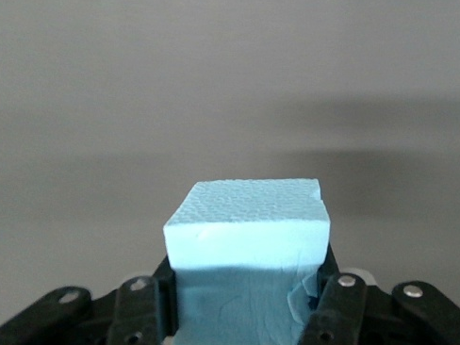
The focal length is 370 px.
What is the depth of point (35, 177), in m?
0.373
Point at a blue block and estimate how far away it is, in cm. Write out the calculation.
Position in the image: (248, 241)
Edge pixels: (171, 264), (320, 264)
Size in pixels = 320 - 171 = 149 px
True size: about 5.3 cm
Depth = focal length * true size / size in pixels = 370 * 5.3 / 149 = 13.2 cm
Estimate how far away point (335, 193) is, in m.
0.369
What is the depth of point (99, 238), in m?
0.388
